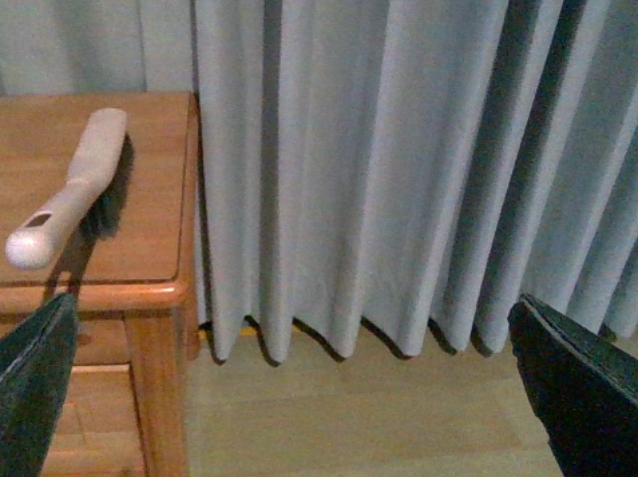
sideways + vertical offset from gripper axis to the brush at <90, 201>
Move 12.1 centimeters left and 12.6 centimeters down.

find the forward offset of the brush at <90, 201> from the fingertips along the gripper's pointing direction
Roughly 25.3 centimeters ahead of the tips.

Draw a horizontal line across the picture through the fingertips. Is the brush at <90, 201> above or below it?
In the picture, the brush at <90, 201> is above the fingertips.

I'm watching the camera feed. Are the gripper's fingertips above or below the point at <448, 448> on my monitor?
In the frame, the gripper's fingertips are above the point at <448, 448>.

